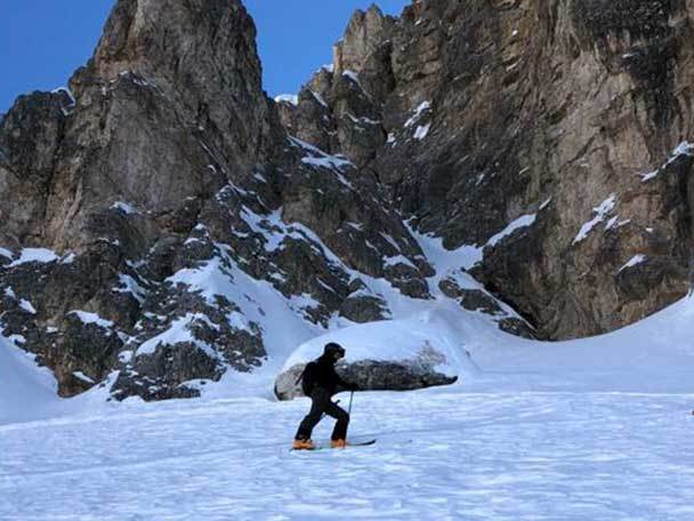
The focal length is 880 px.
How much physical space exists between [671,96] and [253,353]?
39.5m

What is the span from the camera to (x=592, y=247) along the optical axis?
239 feet

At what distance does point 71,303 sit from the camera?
73379mm

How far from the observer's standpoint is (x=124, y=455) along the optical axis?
1631cm

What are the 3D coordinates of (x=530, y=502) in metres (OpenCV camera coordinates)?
(1.83, 2.42, 8.80)

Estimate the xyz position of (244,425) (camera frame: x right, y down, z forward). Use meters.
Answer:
(-2.41, 3.89, 20.69)

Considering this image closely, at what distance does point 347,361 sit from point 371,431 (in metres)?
9.36

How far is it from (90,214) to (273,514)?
2841 inches

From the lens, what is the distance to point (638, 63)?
7275cm

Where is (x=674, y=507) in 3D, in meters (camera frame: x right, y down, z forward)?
(3.06, 2.31, 8.22)

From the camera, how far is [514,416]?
61.2 feet

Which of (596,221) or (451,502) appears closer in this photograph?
(451,502)

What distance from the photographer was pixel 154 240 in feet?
257

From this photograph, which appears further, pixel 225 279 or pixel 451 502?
pixel 225 279

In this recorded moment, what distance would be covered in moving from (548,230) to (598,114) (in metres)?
11.1

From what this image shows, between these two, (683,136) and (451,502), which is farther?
(683,136)

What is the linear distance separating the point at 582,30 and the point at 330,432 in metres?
66.4

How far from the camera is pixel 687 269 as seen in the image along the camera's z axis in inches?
2601

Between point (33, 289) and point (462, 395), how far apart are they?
199 ft

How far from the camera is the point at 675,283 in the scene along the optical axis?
66.4m

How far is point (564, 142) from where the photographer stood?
3129 inches
